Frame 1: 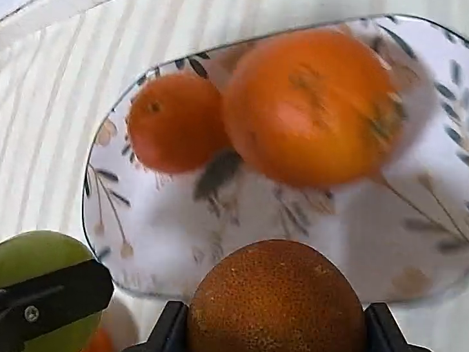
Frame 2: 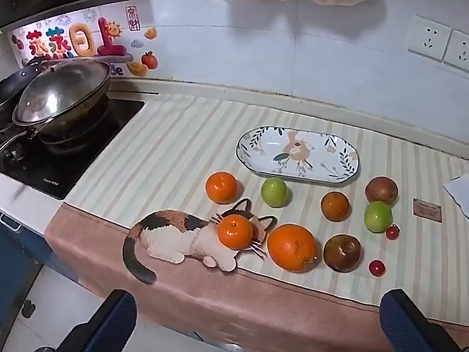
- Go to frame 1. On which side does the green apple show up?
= left
